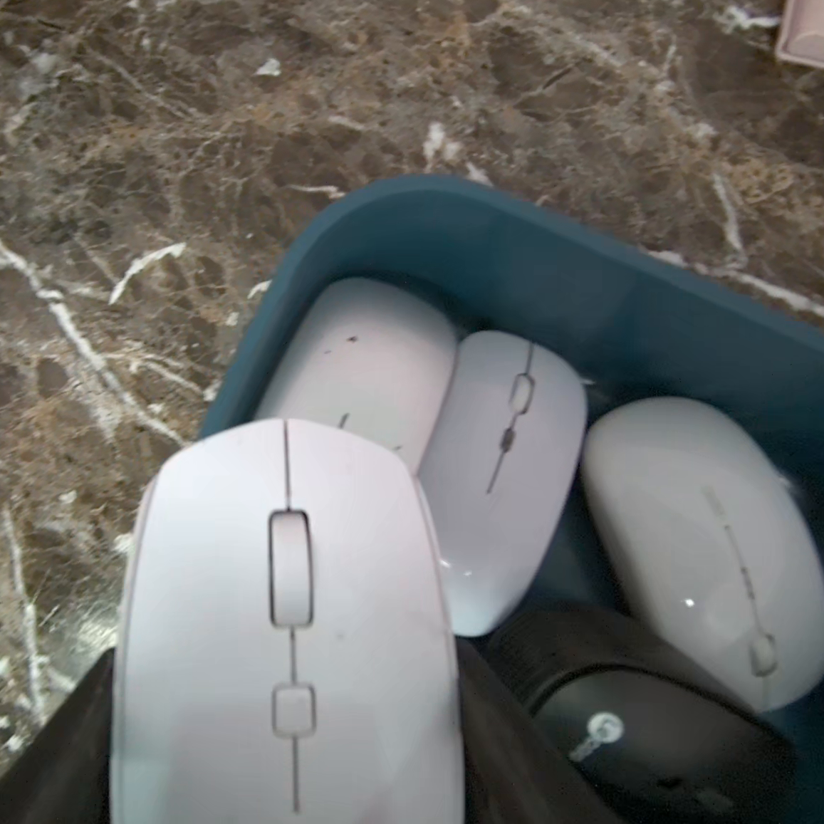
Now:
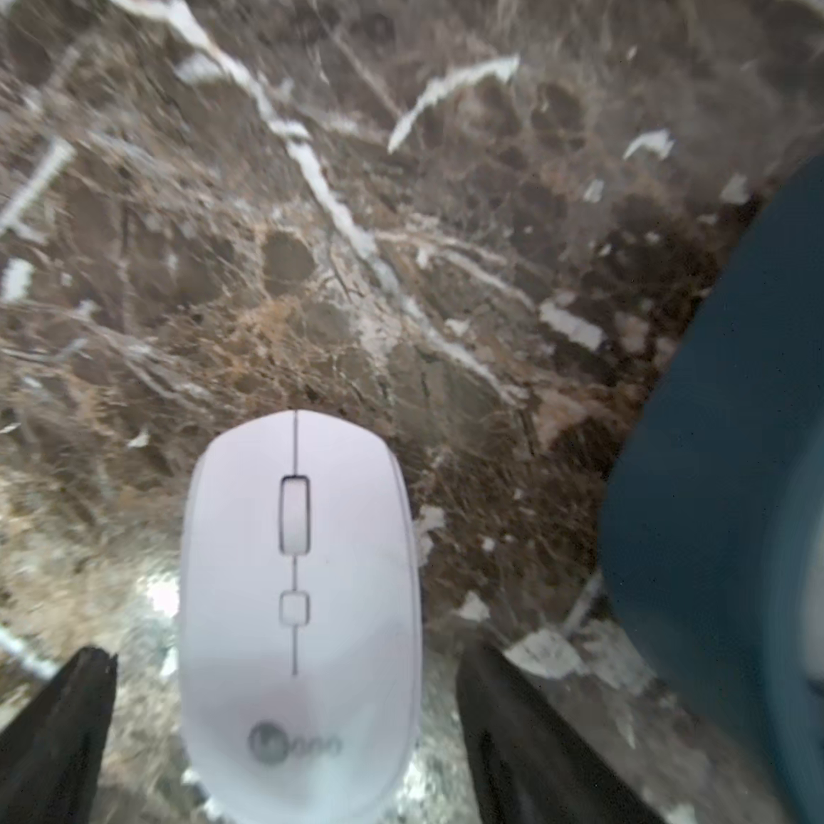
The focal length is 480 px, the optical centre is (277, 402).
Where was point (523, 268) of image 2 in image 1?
[193, 369]
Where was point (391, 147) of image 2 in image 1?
[111, 301]
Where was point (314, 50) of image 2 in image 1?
[64, 246]
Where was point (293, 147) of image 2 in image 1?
[52, 306]
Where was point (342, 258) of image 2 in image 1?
[84, 371]
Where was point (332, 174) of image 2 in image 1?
[77, 320]
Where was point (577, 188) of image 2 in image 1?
[222, 318]
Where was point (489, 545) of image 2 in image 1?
hidden
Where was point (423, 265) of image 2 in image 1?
[134, 372]
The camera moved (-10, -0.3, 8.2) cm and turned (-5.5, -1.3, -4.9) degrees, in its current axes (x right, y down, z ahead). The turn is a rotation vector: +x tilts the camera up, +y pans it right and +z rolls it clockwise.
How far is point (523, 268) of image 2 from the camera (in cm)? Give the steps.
Match in image 1: (193, 369)
Lens distortion: small, but non-square pixels can throw off triangulation
Estimated depth ≈ 13.5 cm
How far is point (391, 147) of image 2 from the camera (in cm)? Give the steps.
Match in image 1: (111, 301)
Lens distortion: small, but non-square pixels can throw off triangulation
Estimated depth ≈ 13.8 cm
